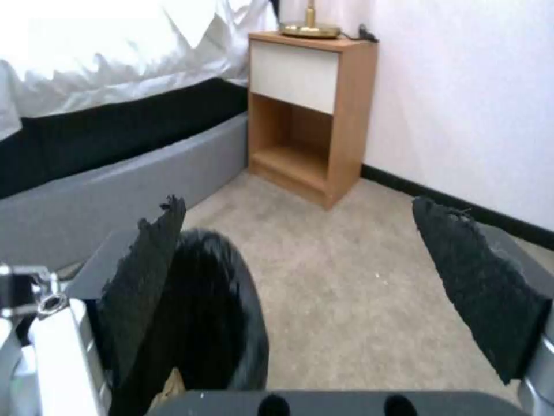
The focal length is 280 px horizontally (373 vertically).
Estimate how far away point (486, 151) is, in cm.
98.2
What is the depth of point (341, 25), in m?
1.185
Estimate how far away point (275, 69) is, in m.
1.040
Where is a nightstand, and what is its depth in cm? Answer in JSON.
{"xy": [310, 93], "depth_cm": 97.8}
